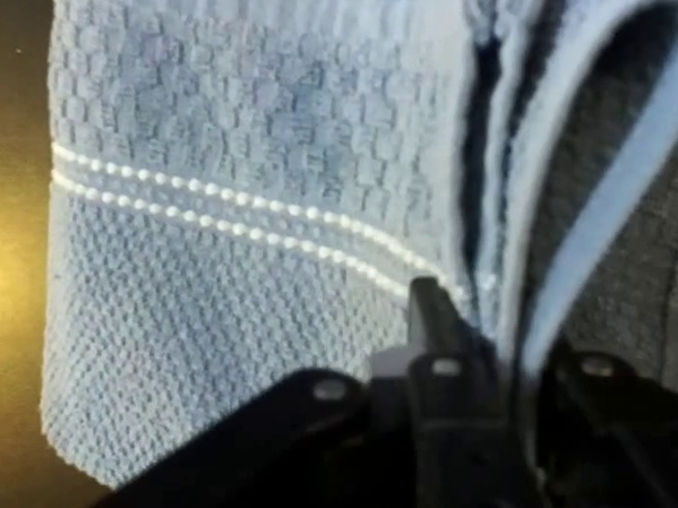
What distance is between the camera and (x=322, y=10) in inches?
7.10

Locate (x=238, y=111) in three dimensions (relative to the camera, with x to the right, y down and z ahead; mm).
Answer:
(-24, -34, 197)

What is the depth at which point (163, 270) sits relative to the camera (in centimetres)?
22.5

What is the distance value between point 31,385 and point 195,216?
17.4 cm

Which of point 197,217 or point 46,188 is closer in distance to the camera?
point 197,217

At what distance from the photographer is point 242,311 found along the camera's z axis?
21.4 cm

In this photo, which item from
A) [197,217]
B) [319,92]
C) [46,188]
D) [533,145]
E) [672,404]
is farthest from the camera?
[46,188]

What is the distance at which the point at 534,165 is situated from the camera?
14.0cm

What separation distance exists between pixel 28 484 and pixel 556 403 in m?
0.294

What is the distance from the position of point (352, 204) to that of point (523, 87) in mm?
53

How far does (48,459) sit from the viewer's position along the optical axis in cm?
34.9

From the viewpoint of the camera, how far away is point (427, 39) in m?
0.163

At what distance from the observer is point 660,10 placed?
135 millimetres

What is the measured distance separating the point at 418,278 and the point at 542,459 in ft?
0.150

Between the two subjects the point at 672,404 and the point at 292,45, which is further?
the point at 292,45

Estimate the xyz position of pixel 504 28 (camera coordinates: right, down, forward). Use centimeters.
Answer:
(2.9, -3.9, 14.5)

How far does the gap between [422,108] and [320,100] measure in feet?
0.092

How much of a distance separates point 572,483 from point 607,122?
0.200 feet

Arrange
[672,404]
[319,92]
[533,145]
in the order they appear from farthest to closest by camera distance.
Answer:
[319,92], [533,145], [672,404]

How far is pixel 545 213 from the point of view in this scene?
14.4cm

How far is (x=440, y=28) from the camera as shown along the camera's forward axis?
0.159m

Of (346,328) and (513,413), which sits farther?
(346,328)

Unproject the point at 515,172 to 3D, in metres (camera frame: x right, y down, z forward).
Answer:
(0.031, -0.014, 0.145)
